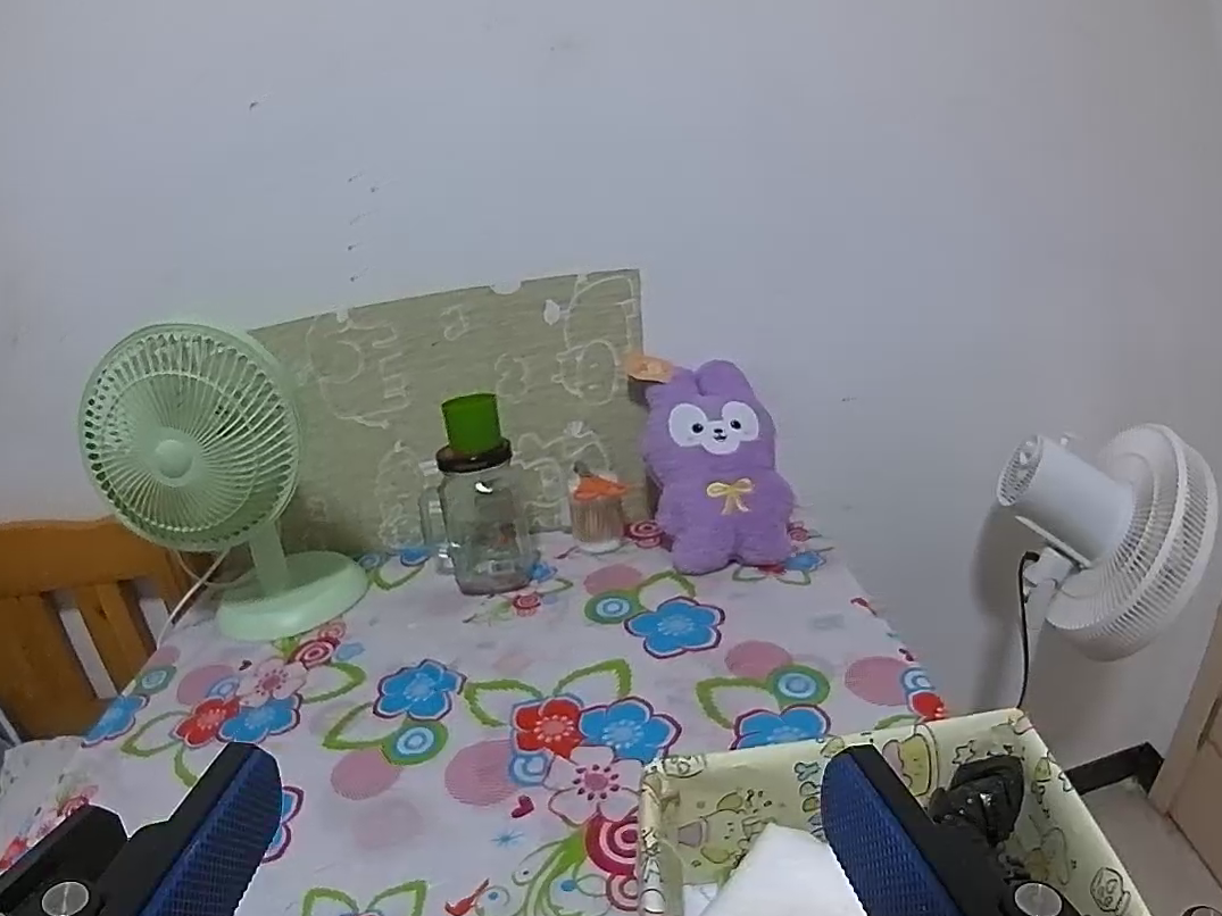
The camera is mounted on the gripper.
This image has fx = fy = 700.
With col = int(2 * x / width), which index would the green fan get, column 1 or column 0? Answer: column 0
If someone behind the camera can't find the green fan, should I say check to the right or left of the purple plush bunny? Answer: left
